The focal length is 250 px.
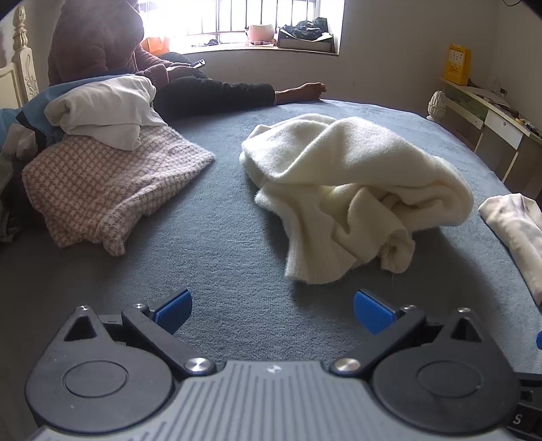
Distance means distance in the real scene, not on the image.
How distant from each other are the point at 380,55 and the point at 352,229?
5.204 feet

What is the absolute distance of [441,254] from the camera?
0.335 metres

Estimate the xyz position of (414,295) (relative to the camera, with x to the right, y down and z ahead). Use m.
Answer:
(0.187, 0.086, 0.287)

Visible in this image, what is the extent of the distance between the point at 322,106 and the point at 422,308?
0.764 meters

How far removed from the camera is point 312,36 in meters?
1.383

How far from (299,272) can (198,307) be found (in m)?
0.125

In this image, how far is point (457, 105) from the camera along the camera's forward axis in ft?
3.787

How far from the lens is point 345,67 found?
1.349 metres

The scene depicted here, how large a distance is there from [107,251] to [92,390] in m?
0.338

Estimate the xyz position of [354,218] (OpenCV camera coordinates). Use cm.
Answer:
(10.9, -1.5, 32.7)

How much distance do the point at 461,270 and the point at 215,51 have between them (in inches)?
67.58

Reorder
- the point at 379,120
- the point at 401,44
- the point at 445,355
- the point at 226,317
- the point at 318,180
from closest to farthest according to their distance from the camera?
1. the point at 445,355
2. the point at 226,317
3. the point at 318,180
4. the point at 379,120
5. the point at 401,44

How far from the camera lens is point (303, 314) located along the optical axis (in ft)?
0.894

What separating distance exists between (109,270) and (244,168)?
0.285 meters

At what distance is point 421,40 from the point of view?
107.8cm

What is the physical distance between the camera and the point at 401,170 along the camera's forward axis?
0.967ft

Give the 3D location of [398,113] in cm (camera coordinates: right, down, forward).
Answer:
(50.9, -47.3, 84.5)

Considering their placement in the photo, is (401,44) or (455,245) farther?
(401,44)

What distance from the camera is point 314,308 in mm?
278

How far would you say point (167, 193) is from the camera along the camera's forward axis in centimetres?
40.0

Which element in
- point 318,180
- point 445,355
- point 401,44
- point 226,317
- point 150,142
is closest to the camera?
point 445,355

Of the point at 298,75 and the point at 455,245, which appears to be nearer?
the point at 455,245

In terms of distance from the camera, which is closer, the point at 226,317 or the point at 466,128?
the point at 226,317
